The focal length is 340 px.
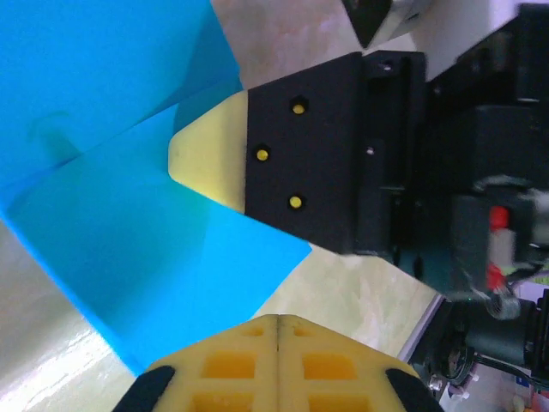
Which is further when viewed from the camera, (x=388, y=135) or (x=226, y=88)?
(x=226, y=88)

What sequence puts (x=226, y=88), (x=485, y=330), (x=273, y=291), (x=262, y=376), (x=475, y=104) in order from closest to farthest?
(x=262, y=376) → (x=475, y=104) → (x=226, y=88) → (x=273, y=291) → (x=485, y=330)

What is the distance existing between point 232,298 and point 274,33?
4.83 inches

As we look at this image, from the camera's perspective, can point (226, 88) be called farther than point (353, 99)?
Yes

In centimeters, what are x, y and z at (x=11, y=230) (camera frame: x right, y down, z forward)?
(-7.2, 0.7, 9.2)

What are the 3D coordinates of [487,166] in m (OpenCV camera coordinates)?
(0.046, -0.008, 0.072)

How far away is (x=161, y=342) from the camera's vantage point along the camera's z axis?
0.125 m

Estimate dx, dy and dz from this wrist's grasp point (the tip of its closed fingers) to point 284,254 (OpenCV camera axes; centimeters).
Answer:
(0.4, -0.5, 7.3)

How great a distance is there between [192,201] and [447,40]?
0.374 ft

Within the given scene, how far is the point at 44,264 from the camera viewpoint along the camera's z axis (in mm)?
97

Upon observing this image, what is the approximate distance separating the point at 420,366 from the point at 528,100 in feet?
0.906

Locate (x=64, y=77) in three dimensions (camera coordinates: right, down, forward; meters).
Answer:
(-0.062, -0.038, 0.098)

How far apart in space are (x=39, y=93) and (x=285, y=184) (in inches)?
2.92

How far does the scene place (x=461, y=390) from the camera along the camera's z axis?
1.270 ft

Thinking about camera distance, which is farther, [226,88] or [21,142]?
[226,88]

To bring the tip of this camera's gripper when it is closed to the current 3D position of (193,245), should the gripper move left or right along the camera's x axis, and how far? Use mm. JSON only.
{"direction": "left", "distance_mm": 33}

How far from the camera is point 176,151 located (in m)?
0.118

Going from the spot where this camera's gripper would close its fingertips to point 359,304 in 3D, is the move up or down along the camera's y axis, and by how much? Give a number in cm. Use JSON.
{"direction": "down", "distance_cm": 3.6}

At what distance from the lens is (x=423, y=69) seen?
0.101 m

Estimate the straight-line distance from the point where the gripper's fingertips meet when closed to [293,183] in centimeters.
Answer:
3.7

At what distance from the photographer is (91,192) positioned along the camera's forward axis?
0.345ft

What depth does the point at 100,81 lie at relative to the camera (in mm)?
105

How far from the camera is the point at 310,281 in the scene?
18.5 centimetres

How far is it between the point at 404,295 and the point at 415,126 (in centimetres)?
20.6

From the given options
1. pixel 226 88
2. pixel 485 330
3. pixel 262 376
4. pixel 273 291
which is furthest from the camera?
pixel 485 330

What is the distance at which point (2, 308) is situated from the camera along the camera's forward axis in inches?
3.59
